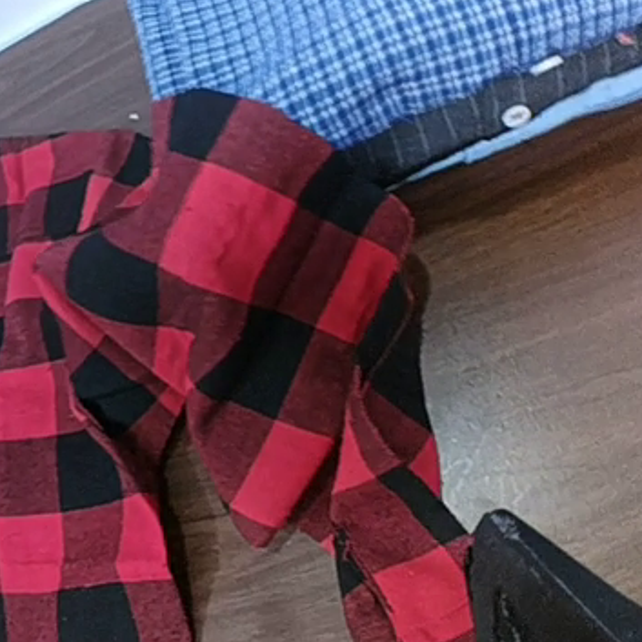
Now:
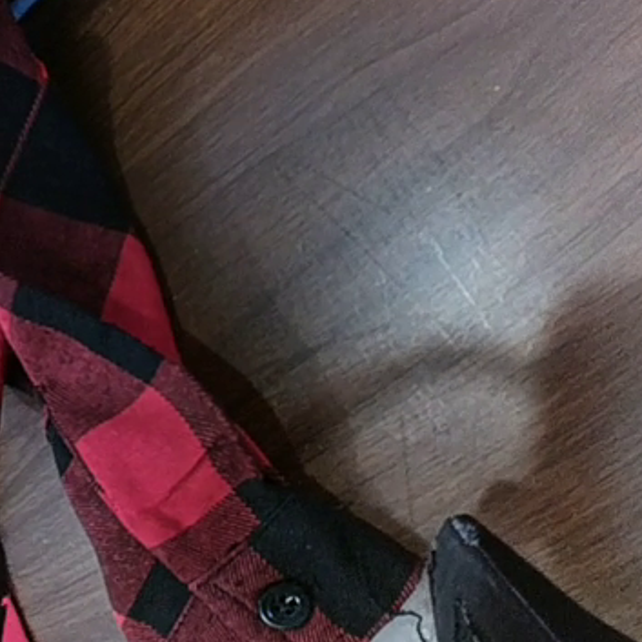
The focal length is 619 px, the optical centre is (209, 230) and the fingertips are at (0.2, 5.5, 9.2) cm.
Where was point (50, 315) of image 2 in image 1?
[401, 487]
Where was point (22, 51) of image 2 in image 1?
[406, 276]
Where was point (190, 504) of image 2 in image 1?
[449, 628]
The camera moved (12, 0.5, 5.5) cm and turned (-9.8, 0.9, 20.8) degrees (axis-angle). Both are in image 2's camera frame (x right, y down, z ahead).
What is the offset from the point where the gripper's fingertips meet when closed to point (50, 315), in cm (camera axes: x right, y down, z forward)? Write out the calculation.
Same point in image 1: (401, 487)
Lens distortion: too large to triangulate
Depth ≈ 14.3 cm
Right of the camera = (x - centre x) × depth / focal length = (50 - 209) × 14.3 / 619 = -3.7 cm
Down from the camera = (y - centre y) × depth / focal length = (315 - 230) × 14.3 / 619 = 2.0 cm
From the fingertips = (right, down, depth) - fingertips = (-3.7, 2.0, 14.3) - (0.2, 5.5, 9.2) = (-3.9, -3.5, 5.1) cm
Between the fingers? no
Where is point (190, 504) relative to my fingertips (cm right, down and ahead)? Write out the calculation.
Same point in image 1: (449, 628)
Lens distortion: too large to triangulate
Depth ≈ 13.2 cm
Right of the camera ≈ -0.4 cm
Down from the camera ≈ 6.3 cm
From the fingertips = (right, down, depth) - fingertips = (-0.4, 6.3, 13.2) - (0.2, 5.5, 9.2) = (-0.6, 0.8, 4.0) cm
Between the fingers? no
